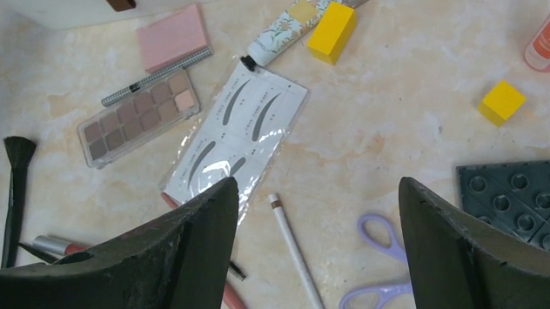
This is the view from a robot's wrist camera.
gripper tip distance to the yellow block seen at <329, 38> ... 8.7 inches.
